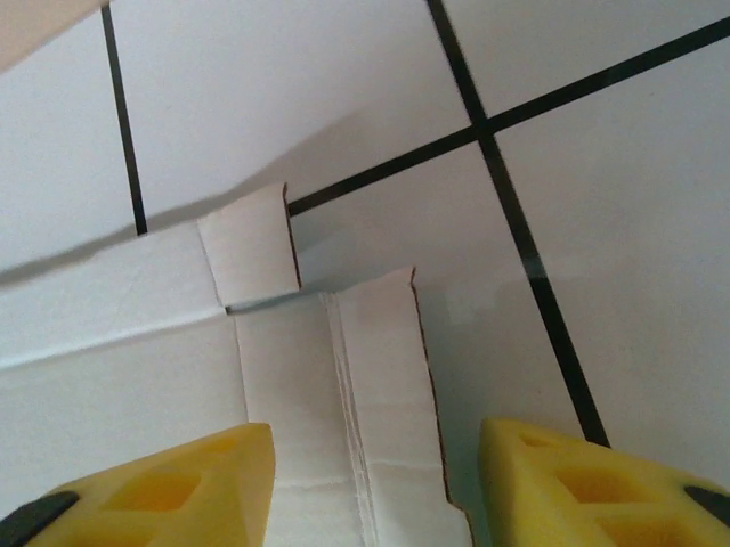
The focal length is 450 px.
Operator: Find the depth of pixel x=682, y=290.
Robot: 3.4 inches
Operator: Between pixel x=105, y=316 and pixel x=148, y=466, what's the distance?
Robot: 3.1 inches
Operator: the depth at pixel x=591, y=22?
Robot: 3.9 inches
